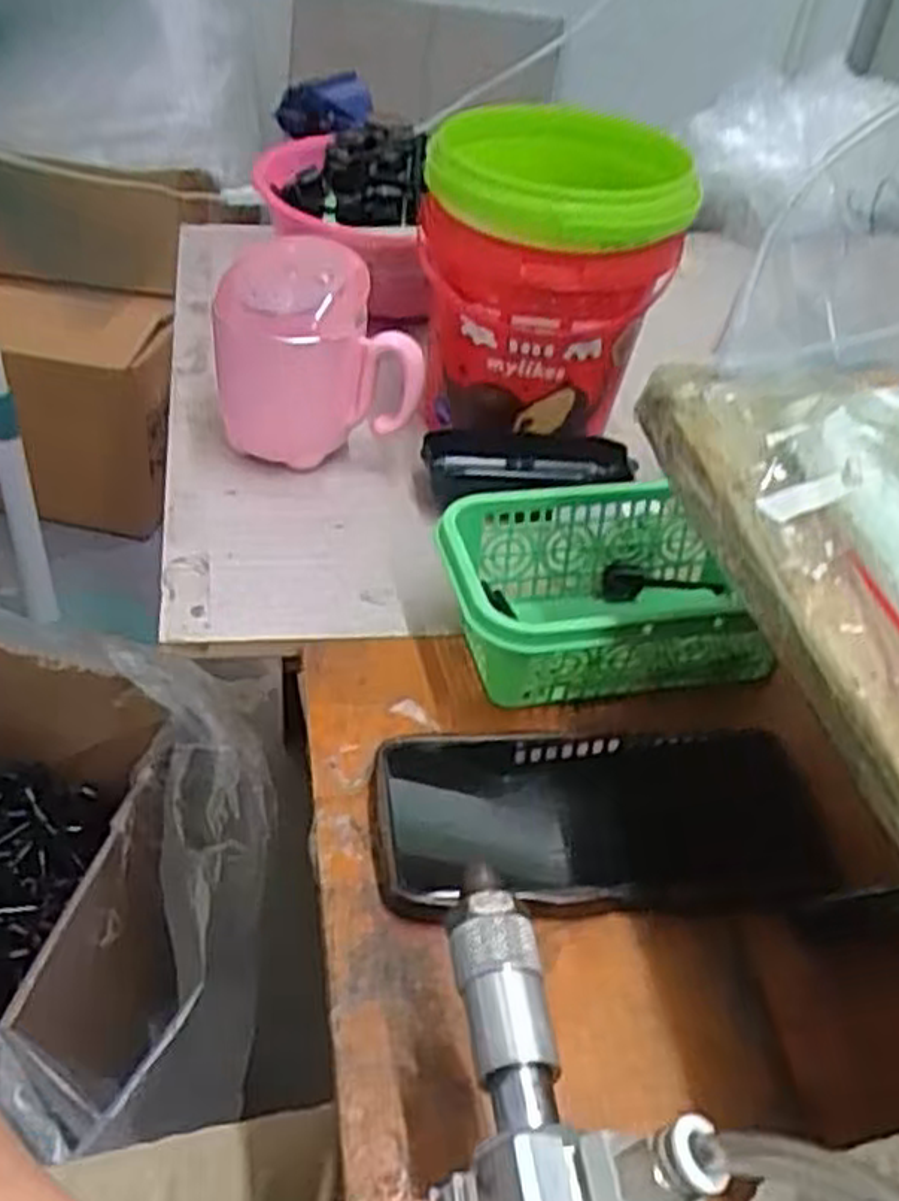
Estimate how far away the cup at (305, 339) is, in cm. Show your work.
Endpoints: (311, 235), (311, 470)
True size ≈ 12.6 cm
Size in pixels = 470 − 235 = 235 px
Focal length ≈ 1020 px
Distance from the camera = focal length × true size / size in pixels = 1020 × 12.6 / 235 = 54.7 cm
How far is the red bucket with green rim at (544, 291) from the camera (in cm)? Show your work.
Endpoints: (560, 104), (560, 434)
True size ≈ 18.1 cm
Size in pixels = 434 − 104 = 330 px
Distance from the camera = focal length × true size / size in pixels = 1020 × 18.1 / 330 = 55.9 cm
